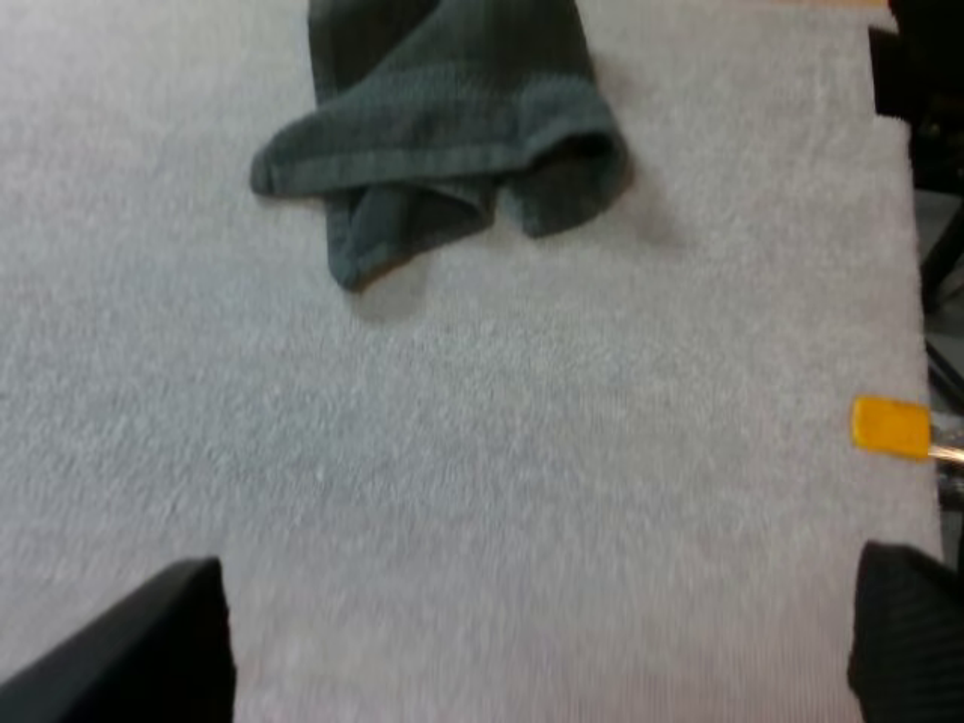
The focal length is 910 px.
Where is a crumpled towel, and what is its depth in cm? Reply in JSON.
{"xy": [445, 130], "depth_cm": 48.3}
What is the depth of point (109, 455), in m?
0.424
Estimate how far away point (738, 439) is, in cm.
42.9
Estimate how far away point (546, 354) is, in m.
0.450
